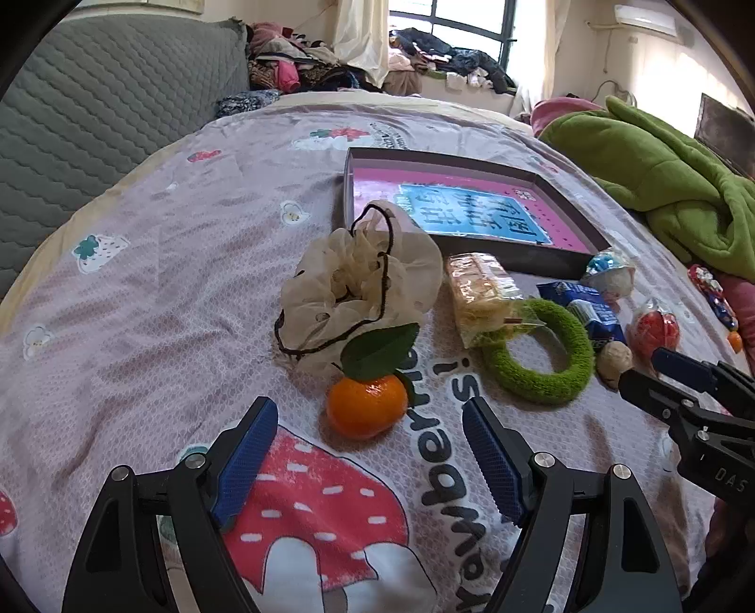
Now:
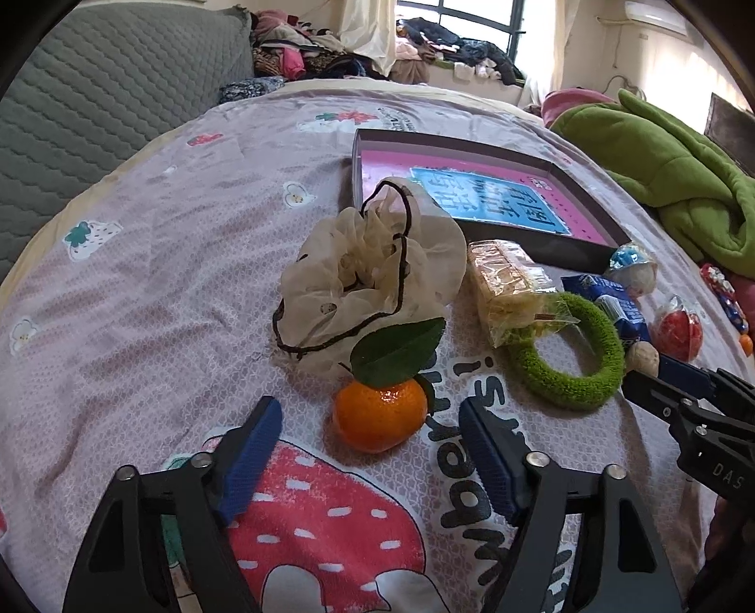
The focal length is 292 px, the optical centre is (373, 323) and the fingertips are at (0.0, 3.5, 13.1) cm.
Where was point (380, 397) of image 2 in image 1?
[365, 389]
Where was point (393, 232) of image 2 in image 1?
[378, 249]
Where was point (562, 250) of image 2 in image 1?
[542, 258]
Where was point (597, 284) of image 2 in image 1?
[570, 289]
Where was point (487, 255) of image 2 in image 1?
[464, 268]
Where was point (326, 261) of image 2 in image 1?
[320, 276]
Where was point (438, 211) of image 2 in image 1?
[417, 230]
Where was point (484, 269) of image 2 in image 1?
[460, 280]
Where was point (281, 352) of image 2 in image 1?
[283, 355]
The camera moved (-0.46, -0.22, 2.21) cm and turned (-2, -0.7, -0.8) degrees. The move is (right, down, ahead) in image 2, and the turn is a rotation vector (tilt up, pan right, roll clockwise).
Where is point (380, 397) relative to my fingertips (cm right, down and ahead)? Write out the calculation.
Match in image 1: (365, 389)
Lens distortion: small
With the camera's turn undone = (365, 389) rotated by (2, 0.7, 0.8) degrees = (368, 378)
Disparity in y = 378 - 397 = -19 px
Pixels from centre = 378 - 323 = 55 px
Depth = (focal length · move down - pixels from centre · move ahead) / disparity = (292 · (-0.22) - 55 · 2.21) / (-19) = (-64.24 - 121.55) / (-19) = -185.79 / (-19) = 9.8 cm
Right of the camera = (x - centre x) · depth / focal length = (380 - 373) · 9.8 / 292 = 0.2 cm
Down from the camera = (y - centre y) · depth / focal length = (397 - 323) · 9.8 / 292 = 2.5 cm
Offset = (right, down, depth) - fingertips = (0.2, 2.5, 9.8) - (0.0, 3.5, 13.1) = (0.2, -1.0, -3.3) cm
Between the fingers? maybe
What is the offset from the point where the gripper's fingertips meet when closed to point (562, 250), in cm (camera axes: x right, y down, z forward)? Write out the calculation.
Match in image 1: (542, 258)
Lens distortion: too large to triangulate
Depth by eye ≈ 20.0 cm
Right of the camera ≈ 15.8 cm
Down from the camera ≈ -6.1 cm
Offset = (right, down, depth) - fingertips = (15.8, -6.1, 20.0) - (0.0, 3.5, 13.1) = (15.8, -9.6, 6.9) cm
Between the fingers? no
